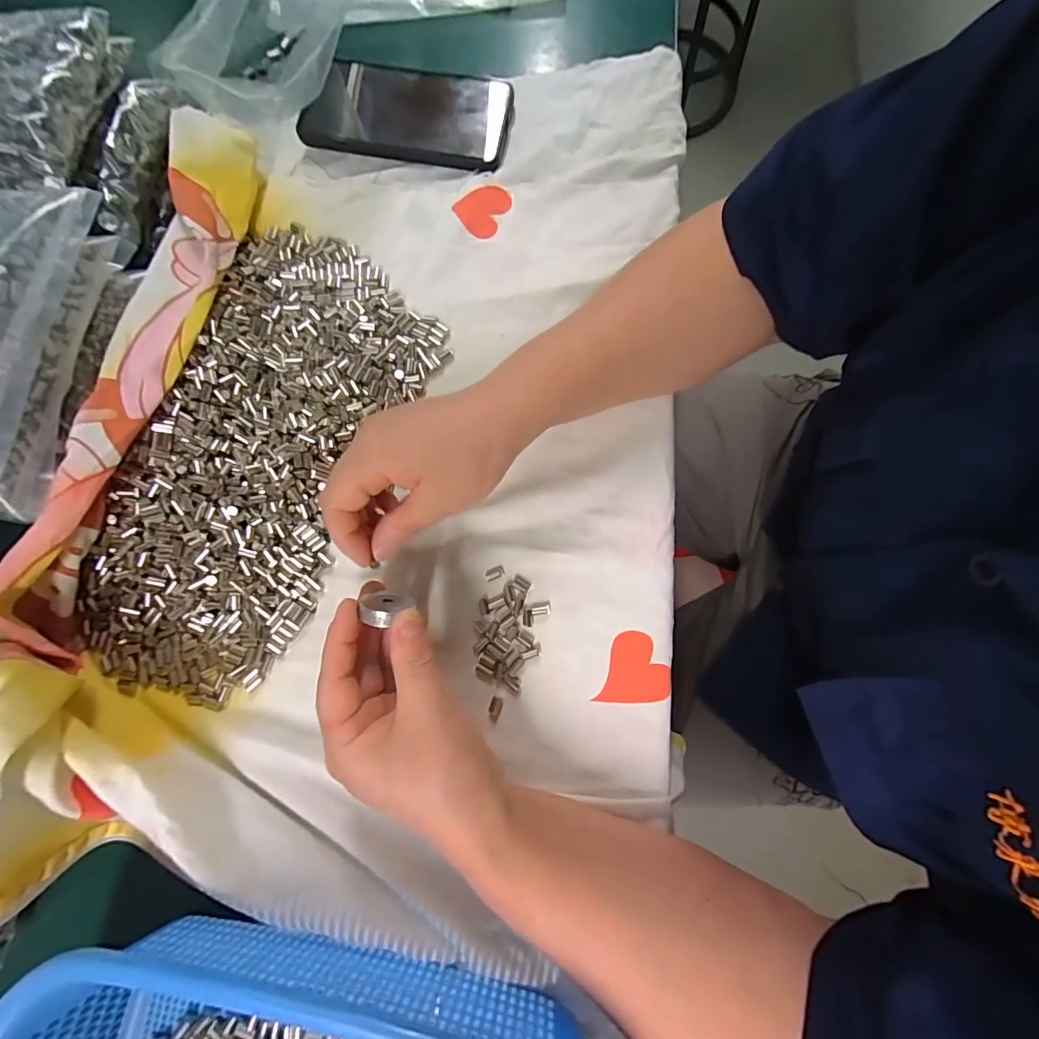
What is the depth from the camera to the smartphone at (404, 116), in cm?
37.1
